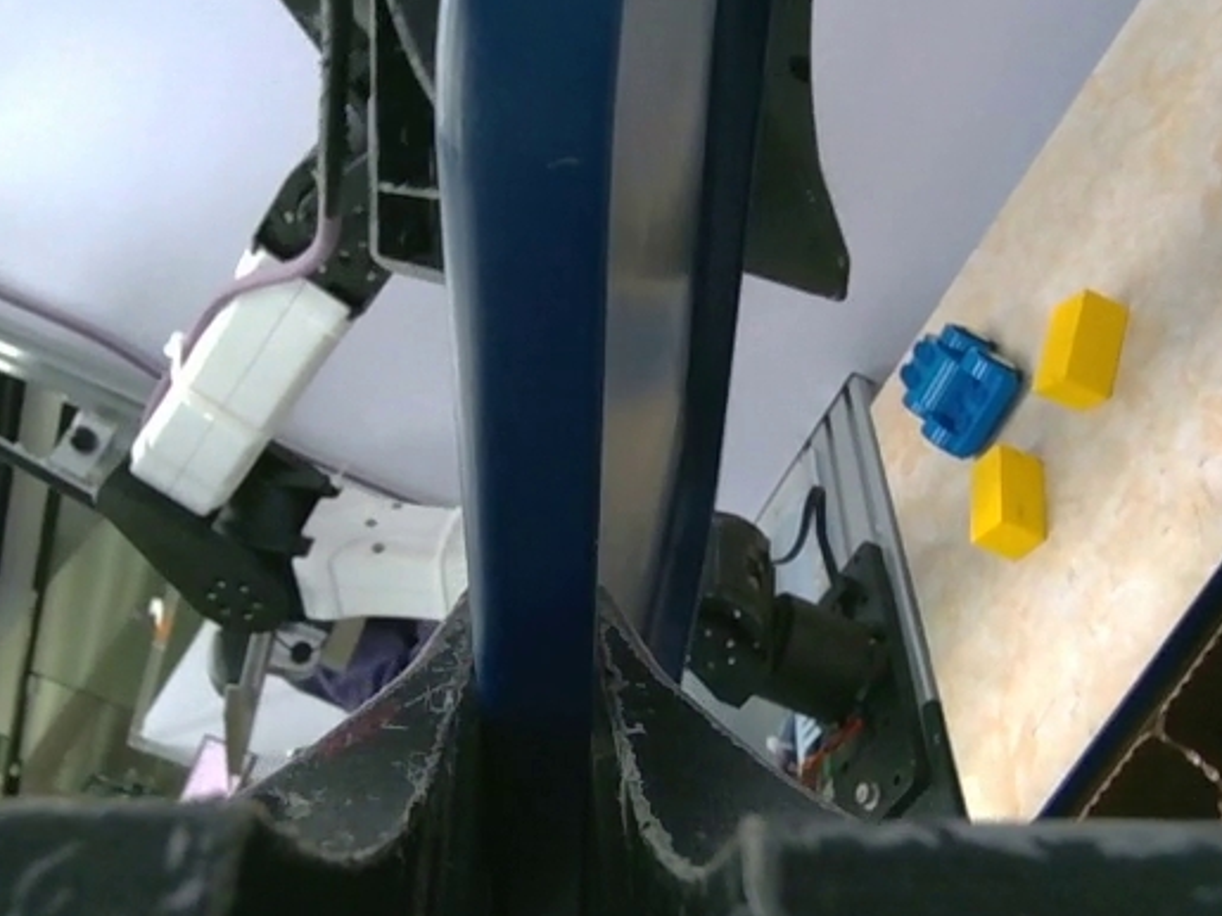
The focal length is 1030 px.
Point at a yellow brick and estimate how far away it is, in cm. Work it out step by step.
Position in the image: (1090, 319)
Endpoints: (1068, 404), (1098, 294)
Span in pixels = sqrt((1098 - 1068)^2 + (404 - 294)^2) = 114 px
Physical span ≈ 5.6 cm
Distance from the camera = focal length * physical span / span in pixels = 1030 * 5.6 / 114 = 50.6 cm
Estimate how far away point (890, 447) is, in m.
0.706
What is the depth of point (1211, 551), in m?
0.382
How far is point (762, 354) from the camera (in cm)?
83.4
